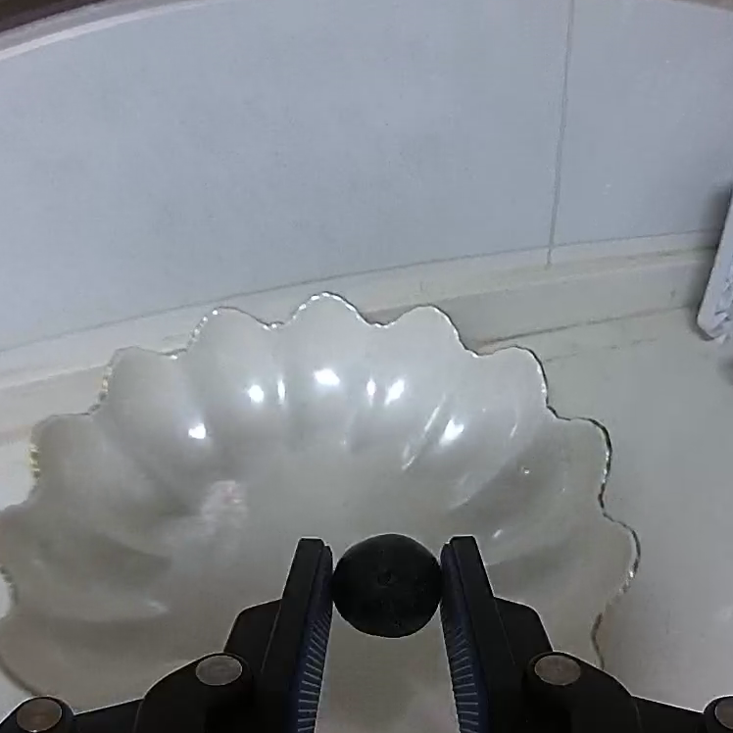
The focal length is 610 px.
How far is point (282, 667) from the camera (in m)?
0.080
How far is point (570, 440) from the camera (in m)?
0.271
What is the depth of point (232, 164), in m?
0.311
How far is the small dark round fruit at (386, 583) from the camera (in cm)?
12.3
